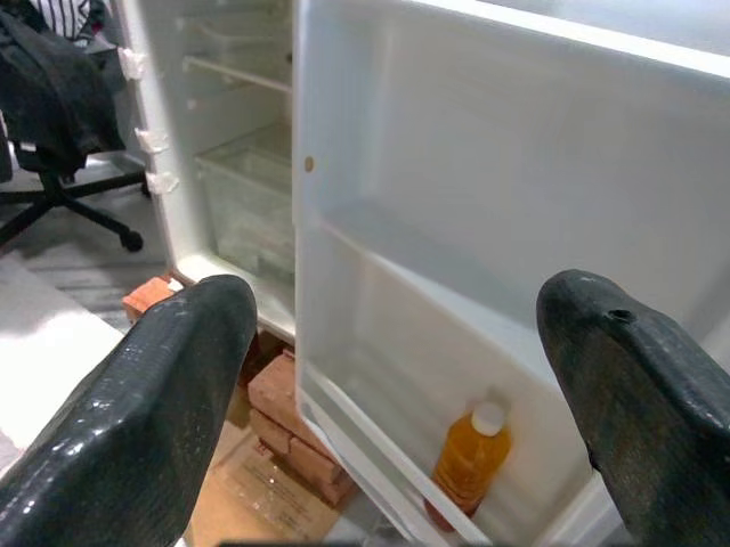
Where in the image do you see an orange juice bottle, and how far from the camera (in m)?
(468, 460), 0.476 m

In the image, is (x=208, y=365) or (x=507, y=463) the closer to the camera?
(x=208, y=365)

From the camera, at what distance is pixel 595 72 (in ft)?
0.80

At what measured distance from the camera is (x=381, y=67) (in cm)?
41.1

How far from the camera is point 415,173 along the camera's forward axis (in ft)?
1.42

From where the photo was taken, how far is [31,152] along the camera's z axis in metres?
1.02

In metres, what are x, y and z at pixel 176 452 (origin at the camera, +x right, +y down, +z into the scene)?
(-0.027, 0.025, 0.065)

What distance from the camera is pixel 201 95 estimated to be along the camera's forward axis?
83.2 centimetres

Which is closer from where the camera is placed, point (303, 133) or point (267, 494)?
point (303, 133)

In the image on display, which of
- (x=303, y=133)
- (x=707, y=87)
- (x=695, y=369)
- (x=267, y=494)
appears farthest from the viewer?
(x=267, y=494)

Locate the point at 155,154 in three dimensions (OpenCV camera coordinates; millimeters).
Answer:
(-368, -204, 807)

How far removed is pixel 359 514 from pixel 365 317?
472 millimetres

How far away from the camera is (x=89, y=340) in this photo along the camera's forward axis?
1.11 metres

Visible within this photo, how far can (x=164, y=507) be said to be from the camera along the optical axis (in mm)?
64

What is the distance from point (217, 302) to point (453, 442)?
0.46 metres

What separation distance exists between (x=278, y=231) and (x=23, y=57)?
0.69 m

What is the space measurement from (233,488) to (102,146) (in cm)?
84.9

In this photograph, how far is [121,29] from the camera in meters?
0.69
